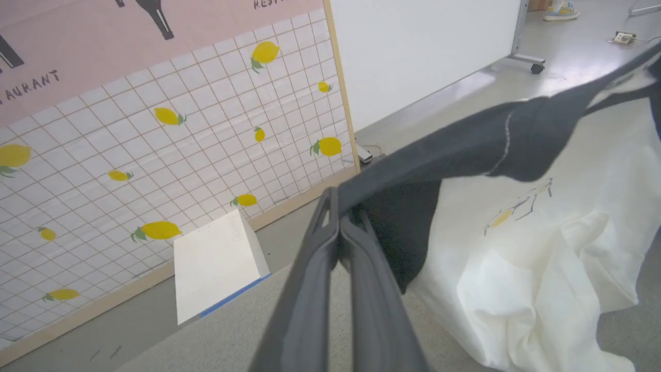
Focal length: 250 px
From the camera's viewpoint, the closer of pixel (254, 242) and pixel (252, 331) is pixel (252, 331).
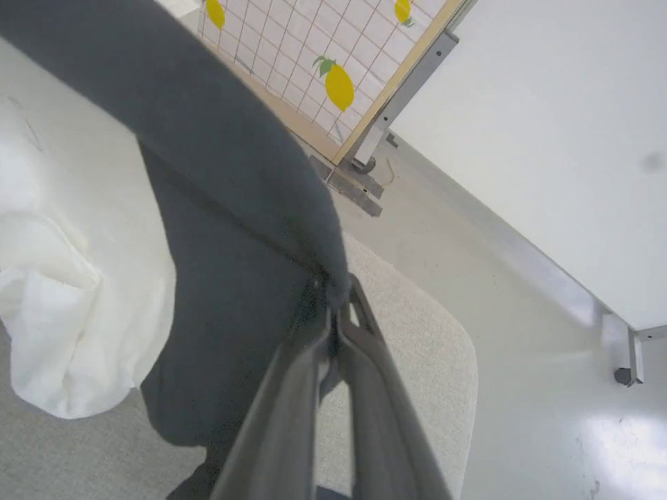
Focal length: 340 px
From the camera's viewpoint, the closer of pixel (502, 60) and pixel (638, 329) is pixel (502, 60).
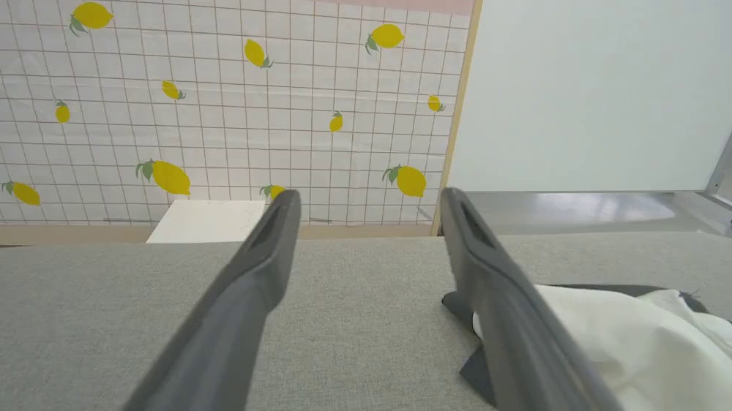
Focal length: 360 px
From the camera's viewpoint, the closer of pixel (673, 207) and pixel (176, 150) is pixel (176, 150).
